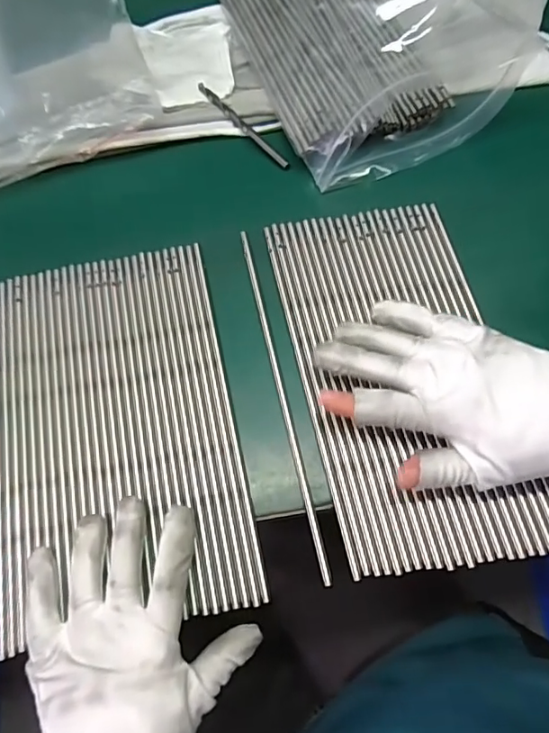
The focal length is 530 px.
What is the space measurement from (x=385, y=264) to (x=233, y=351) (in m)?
0.13

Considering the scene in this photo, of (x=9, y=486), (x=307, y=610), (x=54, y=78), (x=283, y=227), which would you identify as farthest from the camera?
(x=307, y=610)

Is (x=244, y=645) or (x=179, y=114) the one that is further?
(x=179, y=114)

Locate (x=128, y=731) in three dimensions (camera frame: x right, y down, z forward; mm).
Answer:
(-72, 180, 259)

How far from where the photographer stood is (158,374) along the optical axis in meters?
0.37

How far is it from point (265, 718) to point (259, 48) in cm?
58.3

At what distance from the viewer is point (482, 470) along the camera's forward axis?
294mm

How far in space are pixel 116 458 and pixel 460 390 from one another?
0.730 feet

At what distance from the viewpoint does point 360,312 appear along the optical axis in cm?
37.3

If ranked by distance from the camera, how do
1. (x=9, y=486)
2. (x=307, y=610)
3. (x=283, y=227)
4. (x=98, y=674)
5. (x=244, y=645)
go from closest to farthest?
(x=98, y=674) < (x=244, y=645) < (x=9, y=486) < (x=283, y=227) < (x=307, y=610)

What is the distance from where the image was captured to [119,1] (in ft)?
1.54

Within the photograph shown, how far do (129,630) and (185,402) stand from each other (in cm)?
14.2

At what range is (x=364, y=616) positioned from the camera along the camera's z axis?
48.5 centimetres

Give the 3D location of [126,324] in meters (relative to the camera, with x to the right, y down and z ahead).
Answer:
(-0.108, -0.031, 0.384)

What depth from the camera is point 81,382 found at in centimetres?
36.5

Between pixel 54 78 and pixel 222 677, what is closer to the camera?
pixel 222 677

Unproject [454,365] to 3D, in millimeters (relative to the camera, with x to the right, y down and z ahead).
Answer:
(106, -1, 310)

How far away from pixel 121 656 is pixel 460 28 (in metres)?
0.53

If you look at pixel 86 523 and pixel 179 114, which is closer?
pixel 86 523

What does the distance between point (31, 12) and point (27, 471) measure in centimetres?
41.6

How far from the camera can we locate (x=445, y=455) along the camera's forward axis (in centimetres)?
30.1

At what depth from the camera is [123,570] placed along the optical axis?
1.002ft

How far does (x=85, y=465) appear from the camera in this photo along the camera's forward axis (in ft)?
1.13
